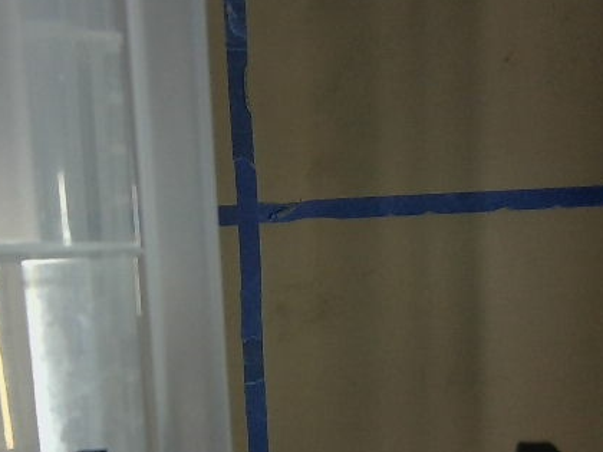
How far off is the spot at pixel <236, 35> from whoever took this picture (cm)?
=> Roughly 31 centimeters from the viewpoint.
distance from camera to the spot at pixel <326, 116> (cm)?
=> About 31 centimeters.
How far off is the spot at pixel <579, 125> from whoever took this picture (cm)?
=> It's about 32 centimeters away.
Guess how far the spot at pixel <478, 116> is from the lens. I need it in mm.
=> The spot at pixel <478, 116> sits about 319 millimeters away.
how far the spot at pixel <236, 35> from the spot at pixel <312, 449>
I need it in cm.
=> Close to 21 centimeters.
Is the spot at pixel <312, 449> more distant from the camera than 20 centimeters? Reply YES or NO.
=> YES
